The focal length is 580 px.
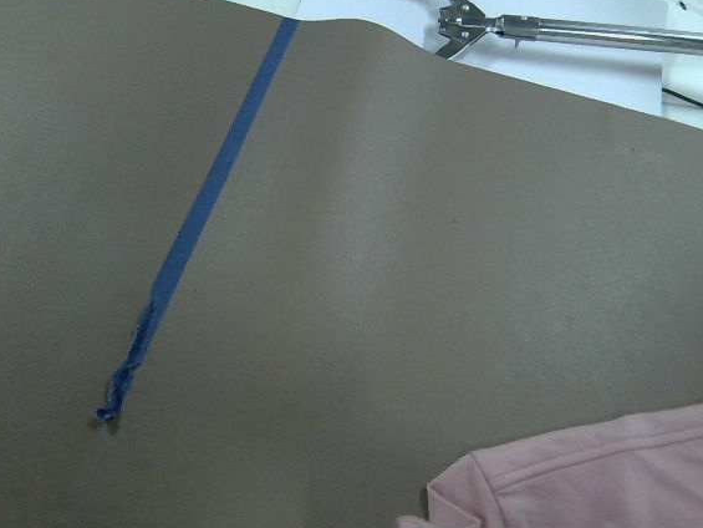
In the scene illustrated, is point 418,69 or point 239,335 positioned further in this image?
point 418,69

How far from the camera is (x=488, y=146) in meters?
0.32

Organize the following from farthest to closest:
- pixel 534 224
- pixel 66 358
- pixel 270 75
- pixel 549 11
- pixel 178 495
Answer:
pixel 549 11
pixel 270 75
pixel 534 224
pixel 66 358
pixel 178 495

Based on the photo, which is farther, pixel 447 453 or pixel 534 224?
pixel 534 224

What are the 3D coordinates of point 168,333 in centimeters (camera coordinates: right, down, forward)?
(-7.8, 2.9, 24.8)

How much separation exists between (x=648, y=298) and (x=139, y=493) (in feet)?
0.81

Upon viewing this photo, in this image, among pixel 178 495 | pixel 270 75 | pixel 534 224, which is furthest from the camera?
pixel 270 75

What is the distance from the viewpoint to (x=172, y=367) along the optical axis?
24.1 centimetres

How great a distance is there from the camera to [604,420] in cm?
25.0

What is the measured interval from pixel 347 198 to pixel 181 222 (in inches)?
3.22

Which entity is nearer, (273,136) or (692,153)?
(273,136)

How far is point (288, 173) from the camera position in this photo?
11.68 inches

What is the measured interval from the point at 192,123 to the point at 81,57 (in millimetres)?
77

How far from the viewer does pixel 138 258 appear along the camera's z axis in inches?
10.40

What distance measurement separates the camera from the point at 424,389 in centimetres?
24.8

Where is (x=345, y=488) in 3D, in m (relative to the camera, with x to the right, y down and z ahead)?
(-0.002, 0.087, 0.225)

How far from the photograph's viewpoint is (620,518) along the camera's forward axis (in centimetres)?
23.0

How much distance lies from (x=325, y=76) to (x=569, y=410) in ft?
0.72

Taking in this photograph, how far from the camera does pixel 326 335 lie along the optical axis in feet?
0.84

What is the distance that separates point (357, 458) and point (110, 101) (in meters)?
0.22

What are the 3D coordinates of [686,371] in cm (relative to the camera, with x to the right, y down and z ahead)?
(15.6, 5.0, 26.6)

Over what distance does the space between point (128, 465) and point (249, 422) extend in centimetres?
4.7

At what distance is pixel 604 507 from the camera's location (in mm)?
231
